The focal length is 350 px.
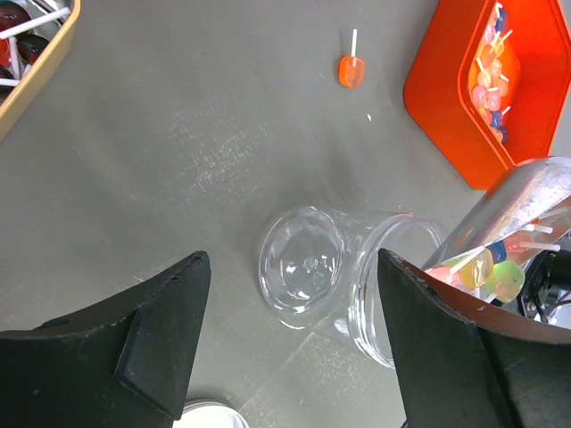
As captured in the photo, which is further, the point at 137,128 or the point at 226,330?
the point at 226,330

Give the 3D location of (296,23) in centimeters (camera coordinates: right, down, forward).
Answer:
(0.5, -13.4, 24.3)

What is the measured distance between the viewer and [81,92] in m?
0.173

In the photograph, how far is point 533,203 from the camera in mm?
171

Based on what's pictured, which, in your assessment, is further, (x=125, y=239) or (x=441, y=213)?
(x=441, y=213)

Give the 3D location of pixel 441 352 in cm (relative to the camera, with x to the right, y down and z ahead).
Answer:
(3.7, 3.4, 8.4)

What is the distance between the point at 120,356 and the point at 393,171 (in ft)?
0.942

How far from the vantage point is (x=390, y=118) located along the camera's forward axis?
1.016 feet

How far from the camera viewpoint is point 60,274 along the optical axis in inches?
6.93

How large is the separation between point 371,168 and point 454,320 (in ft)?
0.774

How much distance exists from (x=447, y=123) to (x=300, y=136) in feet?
0.485

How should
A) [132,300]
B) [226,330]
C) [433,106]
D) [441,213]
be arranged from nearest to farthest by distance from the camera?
[132,300] → [226,330] → [433,106] → [441,213]

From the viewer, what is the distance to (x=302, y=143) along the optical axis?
0.256 meters

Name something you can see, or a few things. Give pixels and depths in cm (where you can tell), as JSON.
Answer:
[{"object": "clear jar", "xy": [308, 262]}, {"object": "orange tray", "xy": [446, 80], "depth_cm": 28.3}, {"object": "metal scoop", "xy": [508, 201], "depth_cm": 17.5}, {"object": "desk", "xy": [179, 134], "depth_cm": 20.4}]

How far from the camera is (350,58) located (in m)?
0.263

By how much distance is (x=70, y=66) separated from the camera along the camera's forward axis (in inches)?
6.68

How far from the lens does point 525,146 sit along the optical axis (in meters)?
0.402

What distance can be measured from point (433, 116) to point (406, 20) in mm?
89
